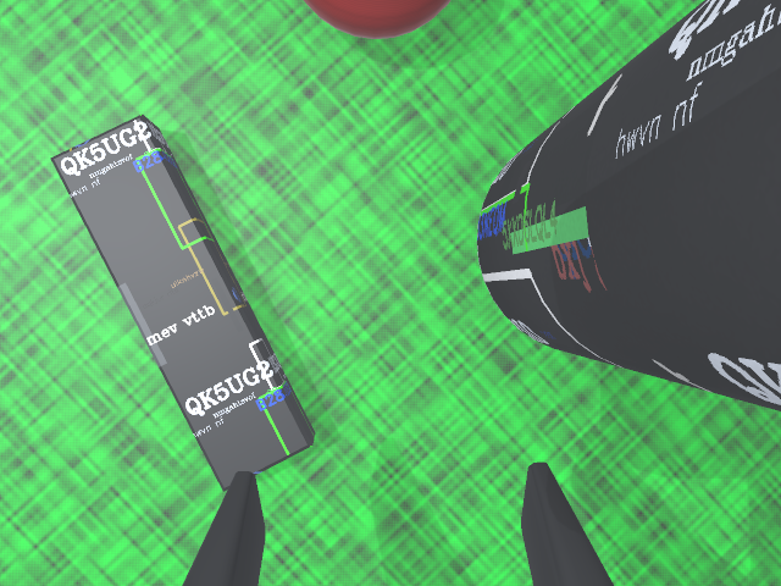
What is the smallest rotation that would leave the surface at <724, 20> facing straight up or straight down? Approx. 90°
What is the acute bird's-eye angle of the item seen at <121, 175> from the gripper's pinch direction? Approx. 65°
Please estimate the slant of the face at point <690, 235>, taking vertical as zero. Approx. 0°
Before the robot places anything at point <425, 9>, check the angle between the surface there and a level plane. Approx. 79°
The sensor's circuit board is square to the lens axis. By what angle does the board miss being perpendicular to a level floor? Approx. 86°
